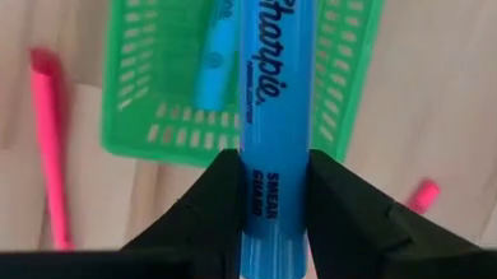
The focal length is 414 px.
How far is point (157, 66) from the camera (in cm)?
22.9
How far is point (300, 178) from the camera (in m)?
0.10
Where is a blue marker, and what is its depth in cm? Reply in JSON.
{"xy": [273, 59], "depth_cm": 9.2}
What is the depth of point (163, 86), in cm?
23.7
